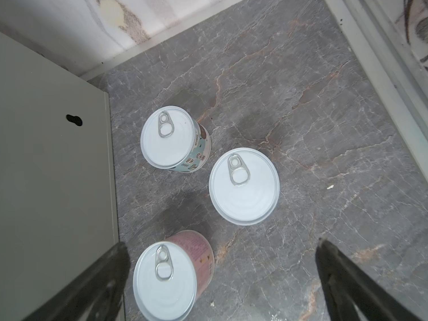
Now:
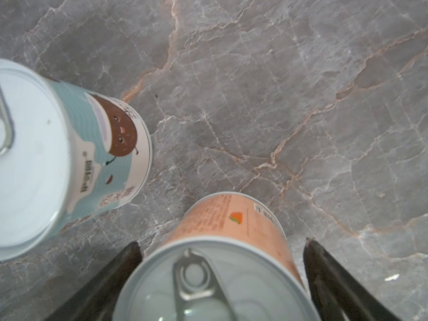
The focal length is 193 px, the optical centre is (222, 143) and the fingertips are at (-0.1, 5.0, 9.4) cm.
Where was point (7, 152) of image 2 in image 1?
[171, 134]
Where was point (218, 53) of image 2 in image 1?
[238, 97]
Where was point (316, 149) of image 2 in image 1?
[286, 132]
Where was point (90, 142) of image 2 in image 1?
[196, 129]
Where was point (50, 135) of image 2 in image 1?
[186, 127]
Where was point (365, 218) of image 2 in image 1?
[313, 160]
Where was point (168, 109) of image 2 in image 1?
[217, 123]
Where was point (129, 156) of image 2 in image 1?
[205, 140]
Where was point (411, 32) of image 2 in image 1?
[320, 78]
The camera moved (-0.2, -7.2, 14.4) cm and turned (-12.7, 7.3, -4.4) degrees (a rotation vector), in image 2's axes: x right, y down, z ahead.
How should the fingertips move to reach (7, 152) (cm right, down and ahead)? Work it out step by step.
Match in image 1: (171, 134)
Lens distortion: small
Corrected for the turn = (171, 134) rotated by (12.7, -7.3, 4.4) degrees = (144, 83)
Parallax in x = 144 - 7 = 137 px
Pixels from centre = 144 - 222 = -78 px
Depth = (focal length × move right - pixels from centre × move ahead) / parallax = (193 × (-0.2) - (-78) × 14.4) / 137 = (-38.6 - (-1123.2)) / 137 = 1084.6 / 137 = 7.9 cm
Right of the camera = (x - centre x) × depth / focal length = (7 - 222) × 7.9 / 193 = -8.8 cm
Down from the camera = (y - centre y) × depth / focal length = (152 - 143) × 7.9 / 193 = 0.4 cm
From the fingertips = (right, down, depth) - fingertips = (-8.8, 0.4, 7.9) - (-0.1, 5.0, 9.4) = (-8.7, -4.6, -1.5) cm
Between the fingers? no
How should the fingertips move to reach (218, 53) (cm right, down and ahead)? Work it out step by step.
Match in image 1: (238, 97)
Lens distortion: small
Corrected for the turn = (238, 97) rotated by (12.7, -7.3, 4.4) degrees = (219, 49)
Parallax in y = 49 - 53 = -4 px, too small to triangulate
Estimated depth ≈ 12.8 cm
Right of the camera ≈ -0.3 cm
Down from the camera ≈ -5.6 cm
From the fingertips = (right, down, depth) - fingertips = (-0.3, -5.6, 12.8) - (-0.1, 5.0, 9.4) = (-0.2, -10.6, 3.4) cm
Between the fingers? no
